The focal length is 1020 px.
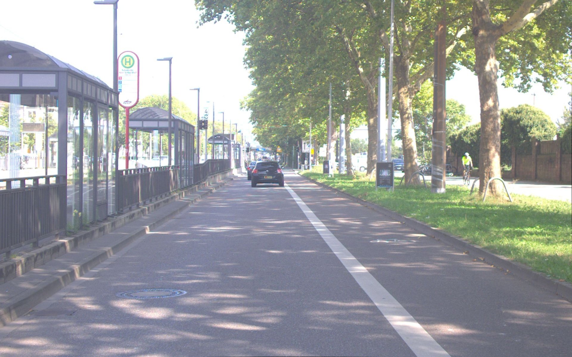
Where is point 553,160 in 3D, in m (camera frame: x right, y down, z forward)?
(14.67, -0.78, 55.55)

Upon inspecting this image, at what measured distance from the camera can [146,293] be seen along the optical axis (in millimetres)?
11713

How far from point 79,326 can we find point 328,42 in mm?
39598

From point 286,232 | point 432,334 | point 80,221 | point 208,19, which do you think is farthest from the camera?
point 208,19

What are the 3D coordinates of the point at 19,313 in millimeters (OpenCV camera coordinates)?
(-2536, 1318, 9779)

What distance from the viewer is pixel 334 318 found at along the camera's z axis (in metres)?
9.70

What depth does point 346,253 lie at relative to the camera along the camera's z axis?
15.9 m

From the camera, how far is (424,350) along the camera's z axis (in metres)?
7.92

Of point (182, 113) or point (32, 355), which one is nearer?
point (32, 355)

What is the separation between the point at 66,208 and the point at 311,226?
824 cm

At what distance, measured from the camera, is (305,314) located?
32.4 ft

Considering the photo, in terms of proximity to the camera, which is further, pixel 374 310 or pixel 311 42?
pixel 311 42

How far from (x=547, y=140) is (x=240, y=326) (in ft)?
164

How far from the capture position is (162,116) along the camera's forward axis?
41.7m

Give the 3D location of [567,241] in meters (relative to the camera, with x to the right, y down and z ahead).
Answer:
(4.52, 1.05, 16.26)

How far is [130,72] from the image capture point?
25.0 m

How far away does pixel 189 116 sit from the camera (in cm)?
4012

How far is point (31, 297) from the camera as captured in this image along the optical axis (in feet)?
34.6

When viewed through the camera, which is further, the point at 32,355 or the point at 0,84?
the point at 0,84

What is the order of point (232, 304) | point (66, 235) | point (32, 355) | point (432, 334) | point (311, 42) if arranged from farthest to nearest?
point (311, 42)
point (66, 235)
point (232, 304)
point (432, 334)
point (32, 355)

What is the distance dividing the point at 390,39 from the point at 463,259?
3032cm

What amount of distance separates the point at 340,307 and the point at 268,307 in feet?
2.38

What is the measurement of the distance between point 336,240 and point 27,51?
20.4 feet
